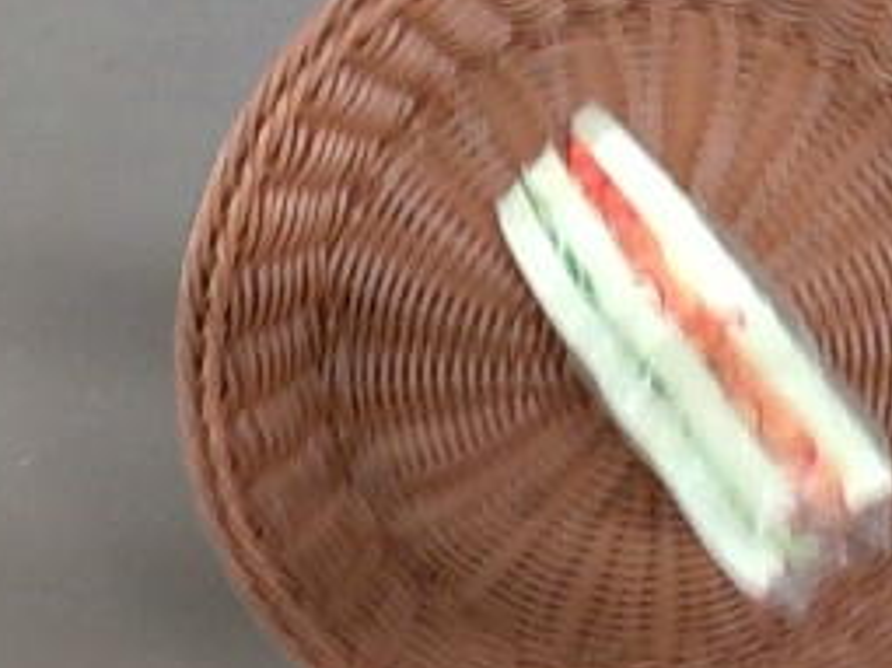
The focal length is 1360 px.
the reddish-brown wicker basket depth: 44 cm
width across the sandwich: 5 cm
